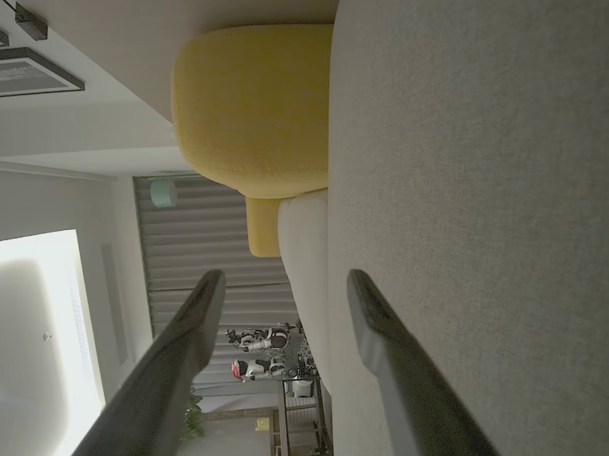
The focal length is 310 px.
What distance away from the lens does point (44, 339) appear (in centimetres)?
257.3

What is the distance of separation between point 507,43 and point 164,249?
4087 millimetres

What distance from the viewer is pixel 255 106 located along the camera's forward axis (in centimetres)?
63.5

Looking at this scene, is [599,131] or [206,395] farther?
[206,395]

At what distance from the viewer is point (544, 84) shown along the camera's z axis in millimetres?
134

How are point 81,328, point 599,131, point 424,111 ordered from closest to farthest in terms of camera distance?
point 599,131 < point 424,111 < point 81,328

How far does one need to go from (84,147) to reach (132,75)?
130.2 centimetres

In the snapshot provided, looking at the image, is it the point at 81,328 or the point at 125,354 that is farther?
the point at 125,354

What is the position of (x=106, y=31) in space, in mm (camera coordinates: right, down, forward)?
(-411, -409, 642)

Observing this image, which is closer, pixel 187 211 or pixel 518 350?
pixel 518 350

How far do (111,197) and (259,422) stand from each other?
10.052 feet

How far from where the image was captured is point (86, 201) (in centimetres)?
315.8

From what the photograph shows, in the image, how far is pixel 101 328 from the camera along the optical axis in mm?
3250

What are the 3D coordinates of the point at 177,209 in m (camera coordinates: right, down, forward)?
(-1.551, -0.221, 3.758)

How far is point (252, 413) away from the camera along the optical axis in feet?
10.802

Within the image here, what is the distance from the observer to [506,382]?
14.9 cm

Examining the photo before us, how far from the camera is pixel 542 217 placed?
0.135 metres

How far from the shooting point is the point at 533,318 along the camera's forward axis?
13.8 cm

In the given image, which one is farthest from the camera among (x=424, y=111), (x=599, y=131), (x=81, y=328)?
(x=81, y=328)

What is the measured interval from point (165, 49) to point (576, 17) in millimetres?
830

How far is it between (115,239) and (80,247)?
64.3cm

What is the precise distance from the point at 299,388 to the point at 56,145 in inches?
128.93

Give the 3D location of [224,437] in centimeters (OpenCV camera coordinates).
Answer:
(-87.8, 232.9, 323.2)
